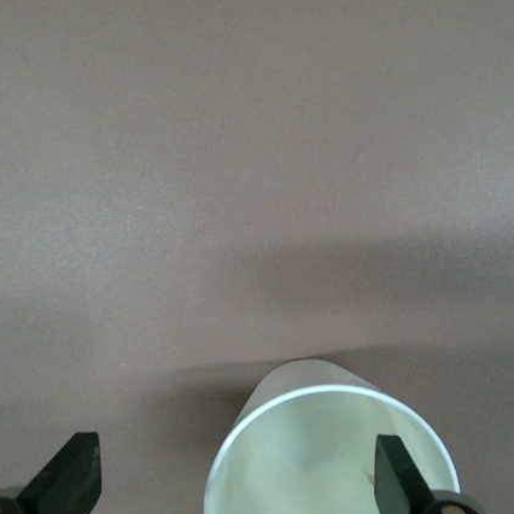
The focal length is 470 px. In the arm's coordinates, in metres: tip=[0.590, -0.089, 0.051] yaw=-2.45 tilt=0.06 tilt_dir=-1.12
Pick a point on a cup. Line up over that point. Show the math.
Cup: pixel (288, 496)
Where the gripper would land: (237, 460)
Gap right in the image ≈ 0.020 m
Gap up in the image ≈ -0.031 m
Image right, in the arm's axes = (cos(yaw), sin(yaw)) = (cos(-2.45), sin(-2.45)) = (-0.770, -0.638)
Image up, in the arm's axes = (-sin(yaw), cos(yaw)) = (0.638, -0.770)
Move = gap right × image right + gap up × image up = 0.020 × (-0.770, -0.638) + (-0.031) × (0.638, -0.770) = (-0.035, 0.011) m
Goal = tip + move = (0.590, -0.089) + (-0.035, 0.011) = (0.555, -0.078) m
Length of the move = √((-0.035)² + 0.011²) = 0.037 m
Lined up before moving (within 0.02 m)? 0.037 ≥ 0.02, so no
